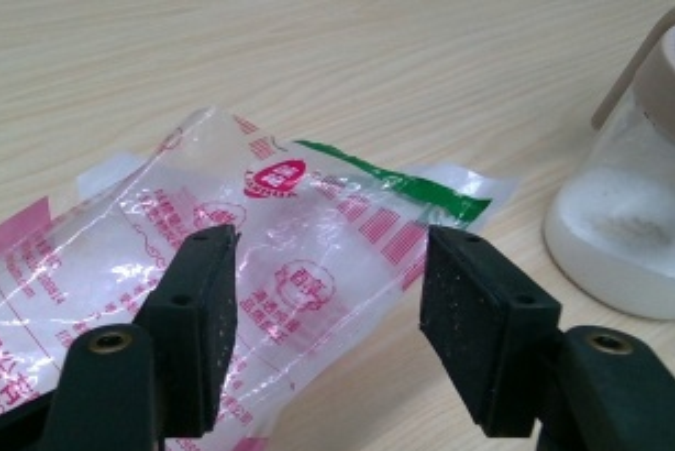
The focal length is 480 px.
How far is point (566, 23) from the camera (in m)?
0.375
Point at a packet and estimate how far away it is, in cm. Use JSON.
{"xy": [302, 262], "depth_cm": 16.5}
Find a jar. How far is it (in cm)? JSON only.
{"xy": [654, 221], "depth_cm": 17.2}
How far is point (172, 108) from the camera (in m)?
0.278
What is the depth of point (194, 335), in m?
0.076
